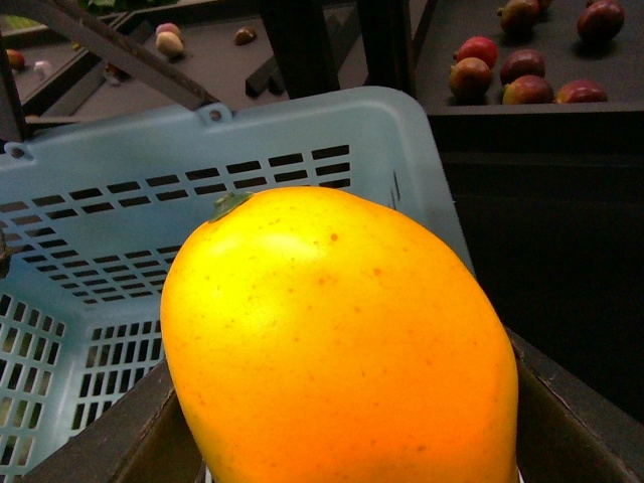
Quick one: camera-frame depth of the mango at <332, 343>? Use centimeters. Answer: Relative to the camera, the mango at <332, 343> sits at a depth of 6.1 centimeters.
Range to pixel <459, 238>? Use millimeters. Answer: The depth of pixel <459, 238> is 180 millimeters.
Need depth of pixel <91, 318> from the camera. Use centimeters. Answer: The range from the camera to pixel <91, 318> is 40.3 centimeters.
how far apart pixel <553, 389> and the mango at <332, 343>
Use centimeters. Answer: The distance separating pixel <553, 389> and the mango at <332, 343> is roughly 4.3 centimeters.
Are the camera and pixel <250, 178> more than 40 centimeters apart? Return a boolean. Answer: False
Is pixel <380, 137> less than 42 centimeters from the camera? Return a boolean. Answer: True
